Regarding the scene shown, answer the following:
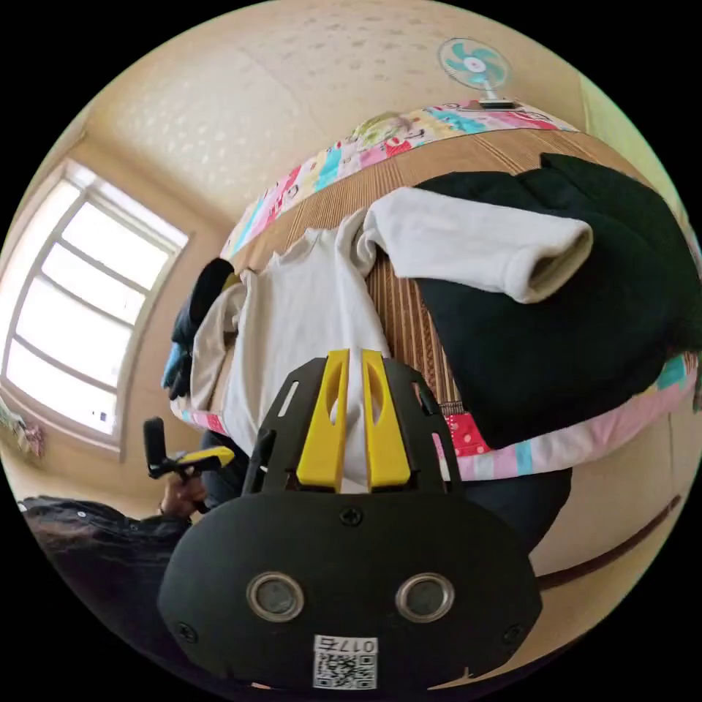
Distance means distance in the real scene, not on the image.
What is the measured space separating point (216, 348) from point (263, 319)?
24.1 centimetres

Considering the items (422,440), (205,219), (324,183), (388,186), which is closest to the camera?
(422,440)

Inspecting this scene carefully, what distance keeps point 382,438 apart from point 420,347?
249 millimetres

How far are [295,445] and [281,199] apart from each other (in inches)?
53.44

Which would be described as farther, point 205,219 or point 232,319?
point 205,219

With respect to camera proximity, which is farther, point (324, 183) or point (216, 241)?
point (216, 241)

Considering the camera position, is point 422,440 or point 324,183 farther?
point 324,183

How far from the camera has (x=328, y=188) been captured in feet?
2.210

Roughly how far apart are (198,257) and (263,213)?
0.944 meters

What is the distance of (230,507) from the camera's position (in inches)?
1.70

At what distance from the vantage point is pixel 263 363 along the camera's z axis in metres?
0.483

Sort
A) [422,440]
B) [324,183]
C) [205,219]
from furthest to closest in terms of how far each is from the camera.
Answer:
[205,219] > [324,183] > [422,440]

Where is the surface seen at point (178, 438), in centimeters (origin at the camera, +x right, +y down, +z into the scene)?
(-150.9, 69.2, 131.8)

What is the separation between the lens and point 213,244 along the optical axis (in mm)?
1493

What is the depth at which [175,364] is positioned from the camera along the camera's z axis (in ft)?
2.251

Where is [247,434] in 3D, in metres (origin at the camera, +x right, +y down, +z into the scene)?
(-0.268, 0.194, 0.462)

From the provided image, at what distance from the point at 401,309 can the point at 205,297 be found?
0.687 m

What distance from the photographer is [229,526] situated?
0.126ft

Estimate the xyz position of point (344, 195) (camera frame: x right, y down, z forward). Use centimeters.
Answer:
(-2.7, -56.4, 58.1)

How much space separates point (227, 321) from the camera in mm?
602

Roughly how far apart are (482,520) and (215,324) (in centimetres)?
75.3

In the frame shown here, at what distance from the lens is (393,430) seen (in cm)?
7.4

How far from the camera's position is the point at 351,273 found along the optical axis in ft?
1.187
